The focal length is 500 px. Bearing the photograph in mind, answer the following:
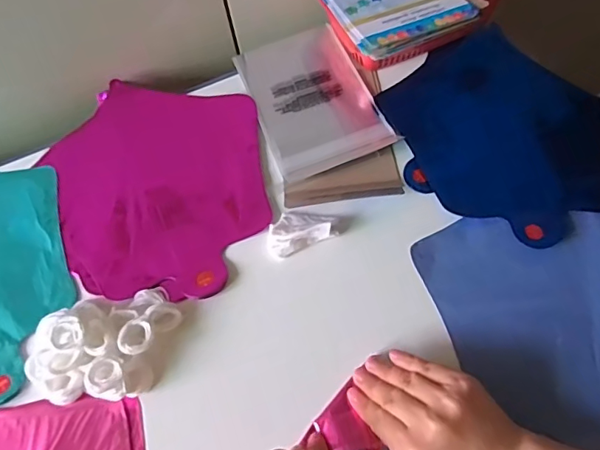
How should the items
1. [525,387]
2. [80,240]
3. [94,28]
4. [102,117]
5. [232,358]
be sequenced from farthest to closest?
[94,28], [102,117], [80,240], [232,358], [525,387]

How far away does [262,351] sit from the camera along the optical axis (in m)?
0.443

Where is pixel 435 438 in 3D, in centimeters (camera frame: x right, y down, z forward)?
(9.0, 13.8, 33.1)

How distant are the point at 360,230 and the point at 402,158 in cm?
9.4

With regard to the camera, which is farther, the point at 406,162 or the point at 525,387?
the point at 406,162

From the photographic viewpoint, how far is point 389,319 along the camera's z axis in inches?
17.24

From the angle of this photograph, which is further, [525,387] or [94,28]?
[94,28]

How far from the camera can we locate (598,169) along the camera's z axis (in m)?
0.492

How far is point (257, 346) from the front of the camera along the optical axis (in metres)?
0.446

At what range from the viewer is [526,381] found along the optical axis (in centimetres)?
40.1

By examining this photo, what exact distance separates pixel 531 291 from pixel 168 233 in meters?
0.334

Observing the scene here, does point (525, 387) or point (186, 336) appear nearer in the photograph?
point (525, 387)

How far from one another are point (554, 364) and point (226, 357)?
27.4 centimetres

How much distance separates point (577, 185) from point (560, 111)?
3.71 inches

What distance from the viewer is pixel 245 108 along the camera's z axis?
54.6cm

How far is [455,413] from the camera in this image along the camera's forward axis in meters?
0.335

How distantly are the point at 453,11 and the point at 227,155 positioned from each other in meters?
0.264

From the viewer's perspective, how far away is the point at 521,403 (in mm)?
396

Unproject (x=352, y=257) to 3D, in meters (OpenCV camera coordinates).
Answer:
(0.050, 0.028, 0.460)

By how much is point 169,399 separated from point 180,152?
24.1cm

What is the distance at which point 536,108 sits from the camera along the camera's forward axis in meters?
0.521

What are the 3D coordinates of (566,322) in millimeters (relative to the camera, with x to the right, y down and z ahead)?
(228, 82, 417)

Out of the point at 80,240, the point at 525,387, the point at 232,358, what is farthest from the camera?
the point at 80,240
